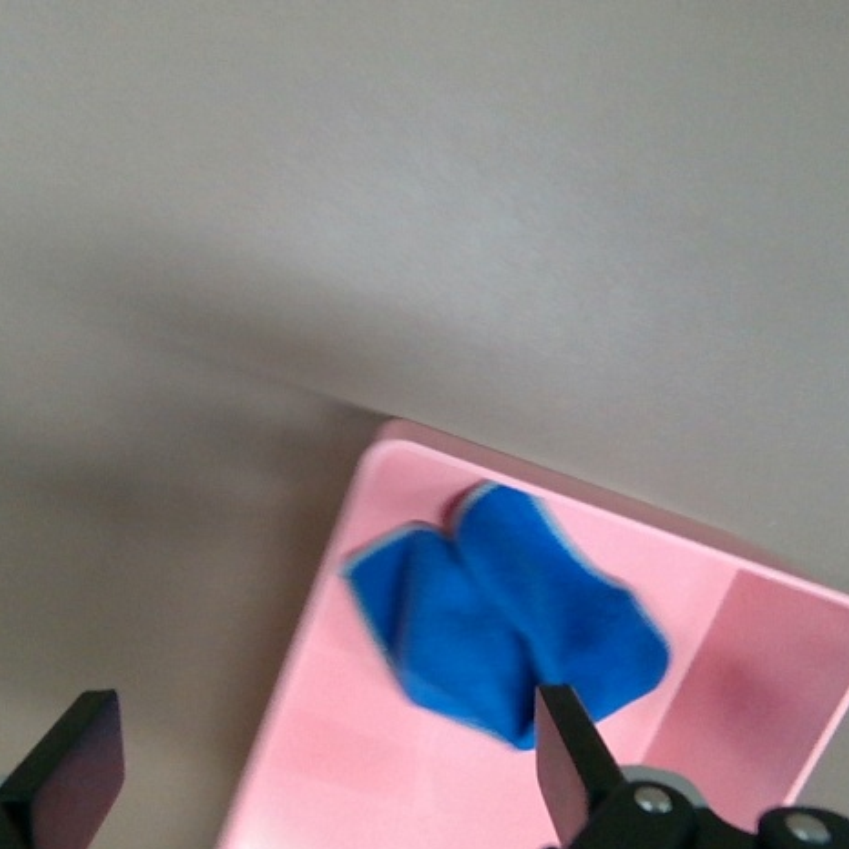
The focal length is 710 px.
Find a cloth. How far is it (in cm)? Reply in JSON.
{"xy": [500, 620], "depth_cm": 35.7}
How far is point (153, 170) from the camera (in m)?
0.35
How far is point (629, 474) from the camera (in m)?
0.39
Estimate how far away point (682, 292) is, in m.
0.37
